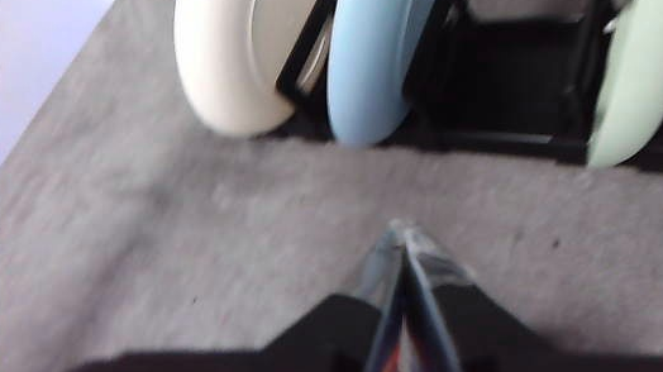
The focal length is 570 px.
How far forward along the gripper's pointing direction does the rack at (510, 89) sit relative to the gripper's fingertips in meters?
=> 0.293 m
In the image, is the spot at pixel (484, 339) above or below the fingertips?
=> below
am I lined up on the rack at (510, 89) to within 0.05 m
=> nope
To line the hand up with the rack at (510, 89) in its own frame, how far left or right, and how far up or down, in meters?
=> right by 0.079 m / down by 0.052 m
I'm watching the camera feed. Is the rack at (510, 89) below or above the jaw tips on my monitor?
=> above
